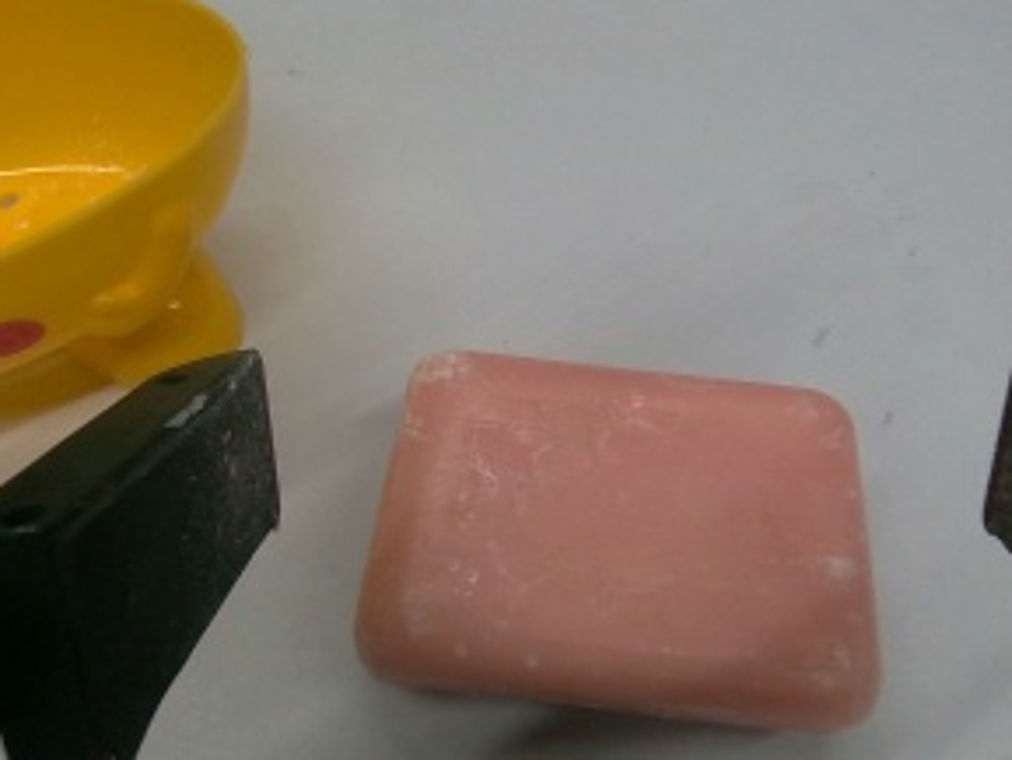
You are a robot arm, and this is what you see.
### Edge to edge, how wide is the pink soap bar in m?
0.051 m

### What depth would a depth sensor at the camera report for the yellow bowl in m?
0.147 m

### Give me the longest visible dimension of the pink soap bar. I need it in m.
0.074 m

